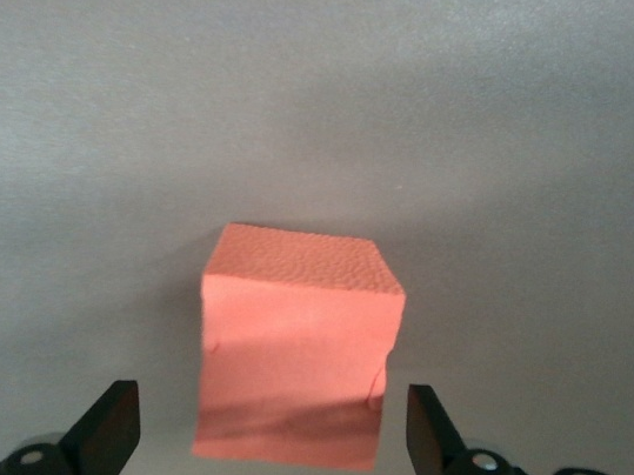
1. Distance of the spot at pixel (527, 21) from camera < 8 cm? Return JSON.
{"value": false}
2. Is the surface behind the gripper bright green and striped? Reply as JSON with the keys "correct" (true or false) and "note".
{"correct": false, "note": "The surface is plain grey, not bright green and striped."}
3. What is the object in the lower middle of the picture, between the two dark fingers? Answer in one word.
Block
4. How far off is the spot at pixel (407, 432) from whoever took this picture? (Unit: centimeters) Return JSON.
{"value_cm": 15}
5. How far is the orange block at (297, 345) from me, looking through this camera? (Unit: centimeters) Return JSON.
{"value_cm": 13}
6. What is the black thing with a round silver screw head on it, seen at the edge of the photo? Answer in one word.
Gripper
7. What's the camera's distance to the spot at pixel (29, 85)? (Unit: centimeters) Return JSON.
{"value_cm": 16}
